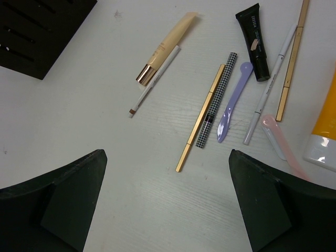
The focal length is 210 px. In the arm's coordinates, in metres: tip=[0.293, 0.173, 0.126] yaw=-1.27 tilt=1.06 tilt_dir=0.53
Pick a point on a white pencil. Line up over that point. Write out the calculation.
White pencil: at (270, 79)
Where the gripper would land: (204, 155)
Offset right in the image ≈ 0.082 m
Offset up in the image ≈ 0.089 m
Image right, in the arm's axes = (cos(yaw), sin(yaw)) = (cos(-1.27), sin(-1.27)) = (0.296, -0.955)
Image up, in the arm's axes = (-sin(yaw), cos(yaw)) = (0.955, 0.296)
Move = offset right × image right + offset up × image up = 0.082 × (0.296, -0.955) + 0.089 × (0.955, 0.296) = (0.109, -0.052) m
Target = tip + move = (0.293, 0.173) + (0.109, -0.052) = (0.402, 0.121) m
Length of the move = √(0.109² + (-0.052)²) = 0.121 m
Lined up already (within 0.02 m)? 0.121 ≥ 0.02, so no
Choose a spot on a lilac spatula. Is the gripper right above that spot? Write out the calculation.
Lilac spatula: at (231, 102)
Where the gripper would land: (204, 155)
Offset right in the image ≈ 0.036 m
Offset up in the image ≈ 0.064 m
Image right, in the arm's axes = (cos(yaw), sin(yaw)) = (cos(-1.27), sin(-1.27)) = (0.296, -0.955)
Image up, in the arm's axes = (-sin(yaw), cos(yaw)) = (0.955, 0.296)
Move = offset right × image right + offset up × image up = 0.036 × (0.296, -0.955) + 0.064 × (0.955, 0.296) = (0.072, -0.015) m
Target = tip + move = (0.293, 0.173) + (0.072, -0.015) = (0.365, 0.158) m
Length of the move = √(0.072² + (-0.015)²) = 0.074 m
Lined up (within 0.02 m)? 0.074 ≥ 0.02, so no
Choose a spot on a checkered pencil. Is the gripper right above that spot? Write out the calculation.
Checkered pencil: at (216, 99)
Where the gripper would land: (204, 155)
Offset right in the image ≈ 0.019 m
Offset up in the image ≈ 0.068 m
Image right, in the arm's axes = (cos(yaw), sin(yaw)) = (cos(-1.27), sin(-1.27)) = (0.296, -0.955)
Image up, in the arm's axes = (-sin(yaw), cos(yaw)) = (0.955, 0.296)
Move = offset right × image right + offset up × image up = 0.019 × (0.296, -0.955) + 0.068 × (0.955, 0.296) = (0.071, 0.002) m
Target = tip + move = (0.293, 0.173) + (0.071, 0.002) = (0.364, 0.175) m
Length of the move = √(0.071² + 0.002²) = 0.071 m
Lined up (within 0.02 m)? 0.071 ≥ 0.02, so no
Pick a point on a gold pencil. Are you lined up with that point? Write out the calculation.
Gold pencil: at (202, 118)
Where the gripper would land: (204, 155)
Offset right in the image ≈ -0.001 m
Offset up in the image ≈ 0.046 m
Image right, in the arm's axes = (cos(yaw), sin(yaw)) = (cos(-1.27), sin(-1.27)) = (0.296, -0.955)
Image up, in the arm's axes = (-sin(yaw), cos(yaw)) = (0.955, 0.296)
Move = offset right × image right + offset up × image up = -0.001 × (0.296, -0.955) + 0.046 × (0.955, 0.296) = (0.044, 0.015) m
Target = tip + move = (0.293, 0.173) + (0.044, 0.015) = (0.337, 0.188) m
Length of the move = √(0.044² + 0.015²) = 0.046 m
Lined up (within 0.02 m)? 0.046 ≥ 0.02, so no
